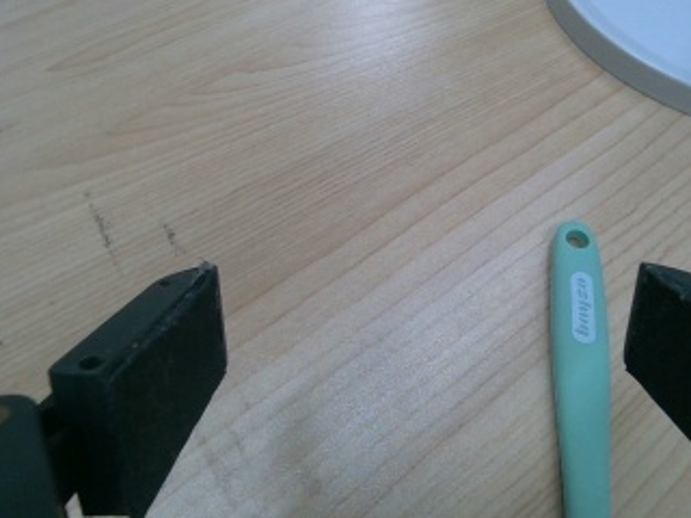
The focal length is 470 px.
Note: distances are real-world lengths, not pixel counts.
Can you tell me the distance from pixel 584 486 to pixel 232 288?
12.6 centimetres

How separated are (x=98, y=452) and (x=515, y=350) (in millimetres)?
123

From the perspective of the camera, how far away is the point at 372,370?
0.150m

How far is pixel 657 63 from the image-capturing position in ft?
0.632

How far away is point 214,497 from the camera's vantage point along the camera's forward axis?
13.6 cm

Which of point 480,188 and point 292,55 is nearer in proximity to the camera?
point 480,188

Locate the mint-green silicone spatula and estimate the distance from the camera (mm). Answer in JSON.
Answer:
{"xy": [584, 365], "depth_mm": 139}

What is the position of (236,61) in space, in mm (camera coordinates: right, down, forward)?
(-51, -93, 224)

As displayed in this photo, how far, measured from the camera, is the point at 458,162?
187 millimetres

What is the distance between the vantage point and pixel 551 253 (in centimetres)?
16.2

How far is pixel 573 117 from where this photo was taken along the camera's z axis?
7.66 inches

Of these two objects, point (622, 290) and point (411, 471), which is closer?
point (411, 471)

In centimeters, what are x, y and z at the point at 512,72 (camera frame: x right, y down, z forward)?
(7.7, -8.6, 21.0)

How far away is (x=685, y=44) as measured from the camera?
0.198 meters

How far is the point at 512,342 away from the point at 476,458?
0.039 m

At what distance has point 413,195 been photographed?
0.181 metres

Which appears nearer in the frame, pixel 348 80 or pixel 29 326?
pixel 29 326

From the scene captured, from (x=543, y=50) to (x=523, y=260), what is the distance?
115 mm
